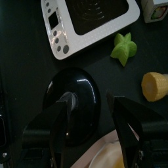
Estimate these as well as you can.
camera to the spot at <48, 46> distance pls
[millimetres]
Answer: 219 millimeters
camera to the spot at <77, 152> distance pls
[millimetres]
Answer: 177 millimeters
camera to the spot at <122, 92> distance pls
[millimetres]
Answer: 186 millimeters
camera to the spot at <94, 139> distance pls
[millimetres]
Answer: 178 millimeters
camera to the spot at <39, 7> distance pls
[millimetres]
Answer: 239 millimeters
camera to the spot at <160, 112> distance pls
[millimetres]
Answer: 175 millimeters
